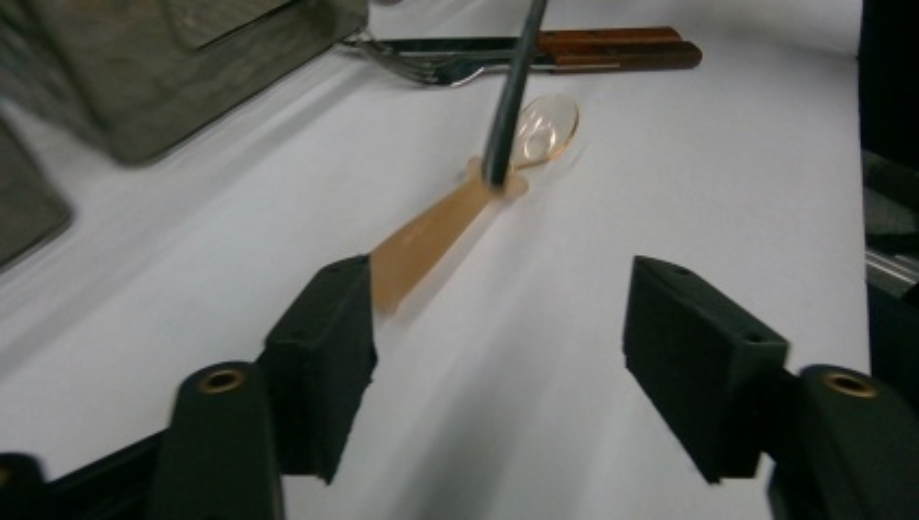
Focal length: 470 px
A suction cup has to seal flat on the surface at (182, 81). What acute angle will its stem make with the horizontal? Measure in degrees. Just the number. 2
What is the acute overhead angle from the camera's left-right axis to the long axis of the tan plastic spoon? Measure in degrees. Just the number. 58
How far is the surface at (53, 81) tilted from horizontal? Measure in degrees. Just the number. 89
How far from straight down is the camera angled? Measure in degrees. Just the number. 37
